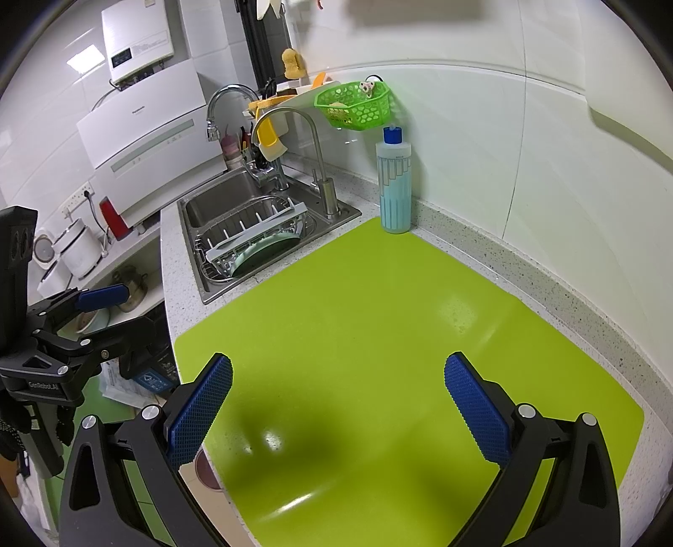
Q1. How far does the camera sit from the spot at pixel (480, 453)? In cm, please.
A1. 22.1

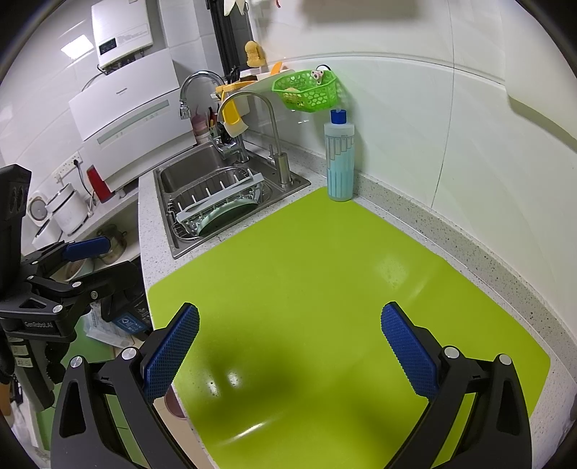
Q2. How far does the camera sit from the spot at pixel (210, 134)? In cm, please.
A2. 105.8

